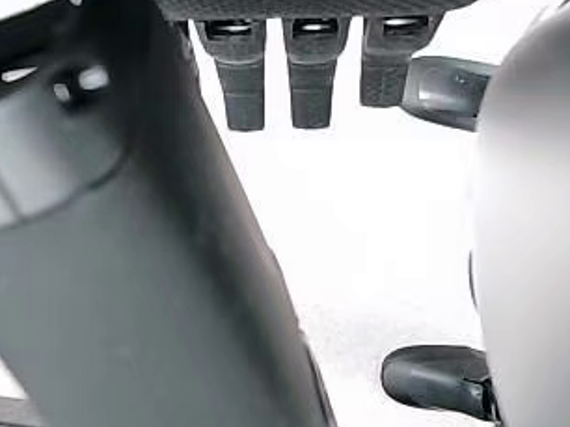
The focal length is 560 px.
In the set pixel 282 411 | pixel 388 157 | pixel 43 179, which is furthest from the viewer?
pixel 388 157

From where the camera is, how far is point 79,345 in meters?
0.066

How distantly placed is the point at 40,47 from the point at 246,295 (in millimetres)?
42

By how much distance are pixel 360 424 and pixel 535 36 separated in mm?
589

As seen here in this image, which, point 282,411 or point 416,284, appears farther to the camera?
point 416,284

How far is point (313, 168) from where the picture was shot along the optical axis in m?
0.594

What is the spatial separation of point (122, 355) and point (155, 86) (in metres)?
0.033

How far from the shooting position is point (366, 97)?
0.181 metres

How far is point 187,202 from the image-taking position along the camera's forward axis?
6.8 centimetres

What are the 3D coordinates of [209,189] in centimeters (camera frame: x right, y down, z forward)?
(-1.0, -0.3, 7.1)

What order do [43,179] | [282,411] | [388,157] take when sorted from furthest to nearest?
1. [388,157]
2. [282,411]
3. [43,179]

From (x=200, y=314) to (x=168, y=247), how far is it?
0.035ft

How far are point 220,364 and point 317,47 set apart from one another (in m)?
0.093

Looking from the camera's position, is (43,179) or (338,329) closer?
(43,179)

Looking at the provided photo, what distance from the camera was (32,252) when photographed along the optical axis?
0.059 metres

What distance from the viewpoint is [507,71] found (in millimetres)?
117

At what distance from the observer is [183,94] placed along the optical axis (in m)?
0.067

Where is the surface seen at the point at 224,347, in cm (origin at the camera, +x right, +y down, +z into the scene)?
(-0.8, 1.8, 7.5)

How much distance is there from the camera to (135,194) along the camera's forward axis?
0.204 ft

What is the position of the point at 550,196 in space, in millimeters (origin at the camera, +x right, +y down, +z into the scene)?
(46, -3, 101)

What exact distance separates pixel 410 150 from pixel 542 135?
47.9cm

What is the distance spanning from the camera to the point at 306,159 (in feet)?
1.948

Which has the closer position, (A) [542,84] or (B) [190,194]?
(B) [190,194]
